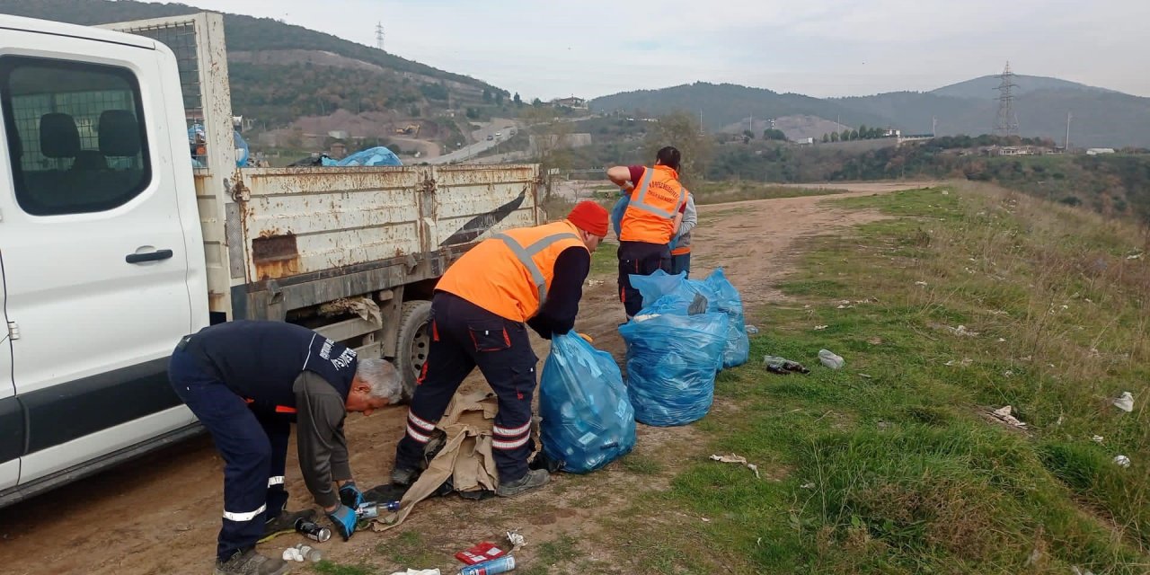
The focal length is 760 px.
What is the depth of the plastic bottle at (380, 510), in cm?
323.8
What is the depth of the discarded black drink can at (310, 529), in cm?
310.2
